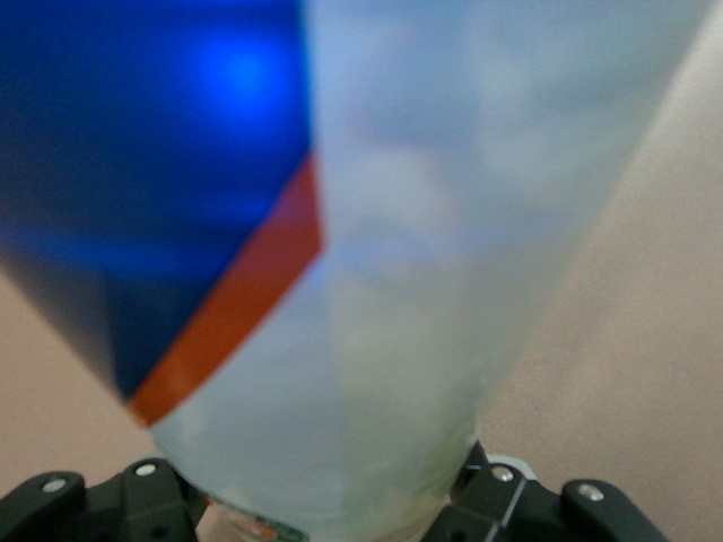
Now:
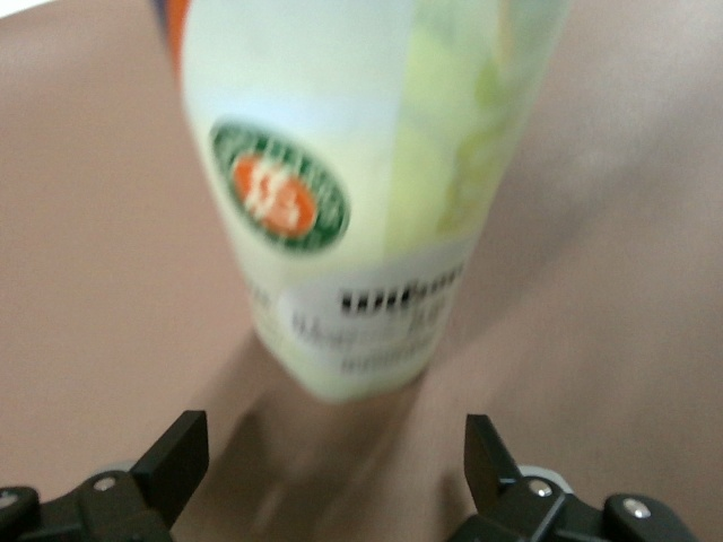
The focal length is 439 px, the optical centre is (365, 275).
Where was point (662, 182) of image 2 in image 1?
[651, 315]
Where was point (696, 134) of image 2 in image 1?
[681, 260]
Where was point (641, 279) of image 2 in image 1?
[634, 430]
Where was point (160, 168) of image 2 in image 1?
hidden
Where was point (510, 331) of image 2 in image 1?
hidden
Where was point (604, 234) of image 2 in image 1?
[596, 377]
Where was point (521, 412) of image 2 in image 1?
out of view
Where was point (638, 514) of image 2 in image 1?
on the gripper
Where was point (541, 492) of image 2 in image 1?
on the gripper
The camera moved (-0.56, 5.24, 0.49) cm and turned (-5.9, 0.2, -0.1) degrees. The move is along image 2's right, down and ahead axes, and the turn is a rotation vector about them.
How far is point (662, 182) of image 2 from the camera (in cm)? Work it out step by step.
In image 1: (651, 315)
Lens distortion: small
Corrected for the turn = (651, 315) rotated by (5.9, -0.2, 0.1) degrees = (648, 270)
Parallax in y = 270 - 182 = 88 px
Pixels from centre = 270 - 275 = -5 px
Depth = (focal length × move down - pixels from centre × move ahead) / parallax = (439 × 5.24 - (-5) × 0.49) / 88 = (2300.36 - (-2.45)) / 88 = 2302.81 / 88 = 26.2 cm
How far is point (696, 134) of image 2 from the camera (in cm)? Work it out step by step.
In image 1: (681, 260)
Lens distortion: small
Corrected for the turn = (681, 260) rotated by (5.9, -0.2, 0.1) degrees = (682, 215)
Parallax in y = 215 - 134 = 81 px
Pixels from centre = 215 - 275 = -60 px
Depth = (focal length × move down - pixels from centre × move ahead) / parallax = (439 × 5.24 - (-60) × 0.49) / 81 = (2300.36 - (-29.4)) / 81 = 2329.76 / 81 = 28.8 cm
